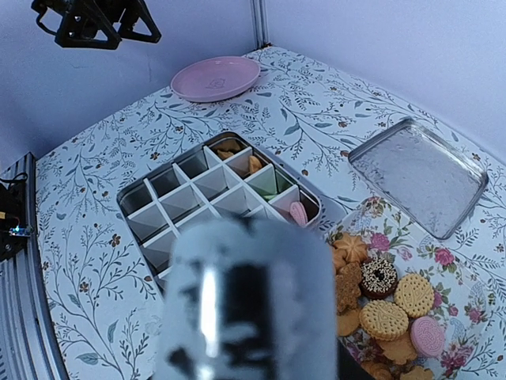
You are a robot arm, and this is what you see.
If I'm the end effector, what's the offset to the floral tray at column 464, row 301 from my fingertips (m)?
0.235 m right / 0.120 m down / 0.081 m forward
